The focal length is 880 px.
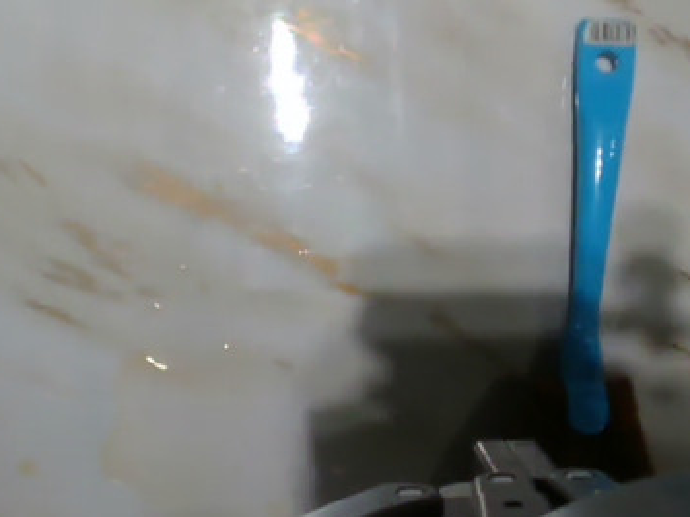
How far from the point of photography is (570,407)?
38.3 centimetres

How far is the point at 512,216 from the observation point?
0.405 m

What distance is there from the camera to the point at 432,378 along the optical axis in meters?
0.411

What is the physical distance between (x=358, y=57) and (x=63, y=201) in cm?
14.8

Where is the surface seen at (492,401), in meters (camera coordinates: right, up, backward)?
(0.070, -0.067, -0.413)

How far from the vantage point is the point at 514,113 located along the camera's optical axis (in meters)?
0.401

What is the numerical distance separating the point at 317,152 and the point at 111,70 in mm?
98

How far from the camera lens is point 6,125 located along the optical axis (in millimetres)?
396

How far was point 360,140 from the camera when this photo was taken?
40.1cm

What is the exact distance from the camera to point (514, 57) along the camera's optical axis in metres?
0.399

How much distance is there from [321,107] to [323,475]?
0.171m

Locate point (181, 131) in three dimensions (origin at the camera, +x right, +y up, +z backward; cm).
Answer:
(-7.4, 5.8, -39.8)

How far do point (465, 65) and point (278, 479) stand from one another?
210 millimetres

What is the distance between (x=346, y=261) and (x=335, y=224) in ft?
0.059

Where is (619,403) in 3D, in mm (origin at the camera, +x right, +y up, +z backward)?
(122, -65, -391)

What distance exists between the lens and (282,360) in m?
0.409

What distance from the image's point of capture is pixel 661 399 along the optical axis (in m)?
0.415

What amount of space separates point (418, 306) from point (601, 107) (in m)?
0.121
